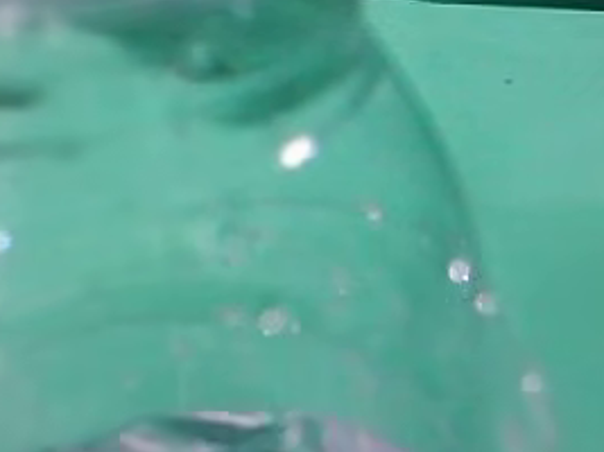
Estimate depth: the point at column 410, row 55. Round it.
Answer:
Looks like 0.42 m.
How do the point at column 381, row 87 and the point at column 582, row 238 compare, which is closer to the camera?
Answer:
I'd say the point at column 582, row 238.
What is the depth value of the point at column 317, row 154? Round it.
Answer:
0.36 m.
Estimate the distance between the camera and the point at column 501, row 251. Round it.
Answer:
I'd estimate 0.31 m.
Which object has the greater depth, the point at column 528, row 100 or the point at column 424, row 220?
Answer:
The point at column 528, row 100 is deeper.
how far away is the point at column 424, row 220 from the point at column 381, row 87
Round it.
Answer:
Just about 0.09 m.
